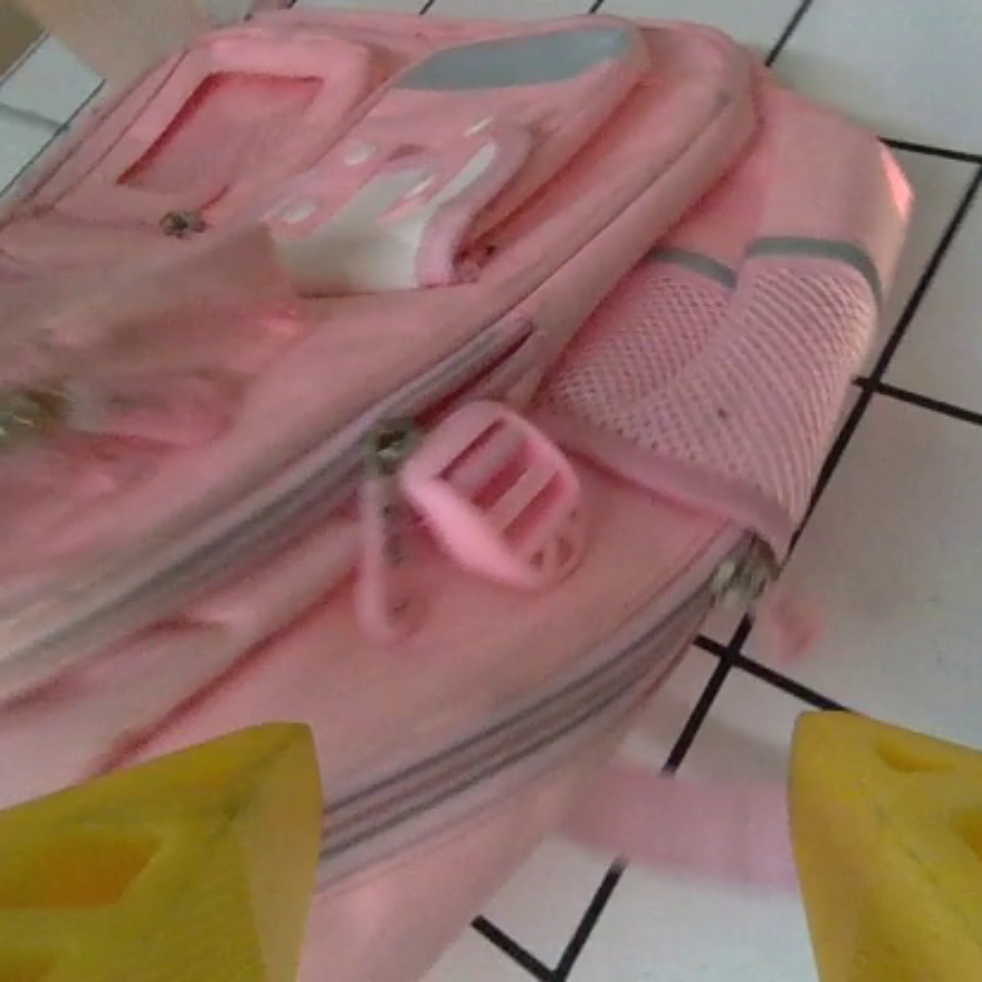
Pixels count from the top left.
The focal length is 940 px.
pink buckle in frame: yes
